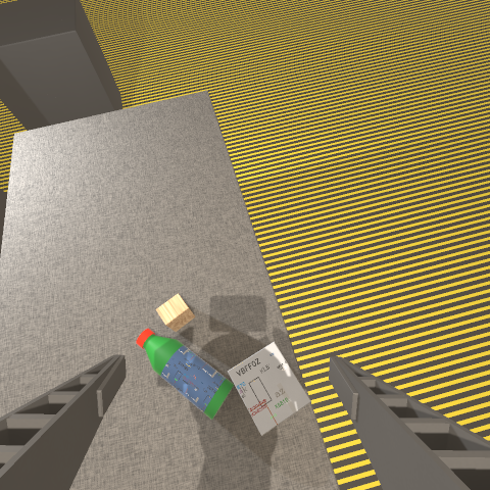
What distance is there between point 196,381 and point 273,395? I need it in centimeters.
16 cm
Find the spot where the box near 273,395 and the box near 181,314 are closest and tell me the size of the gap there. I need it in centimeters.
11 cm
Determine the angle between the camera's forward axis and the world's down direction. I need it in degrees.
25 degrees
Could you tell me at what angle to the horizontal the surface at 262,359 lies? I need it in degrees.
0 degrees
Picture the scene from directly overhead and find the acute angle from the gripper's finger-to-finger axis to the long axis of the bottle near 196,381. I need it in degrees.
35 degrees
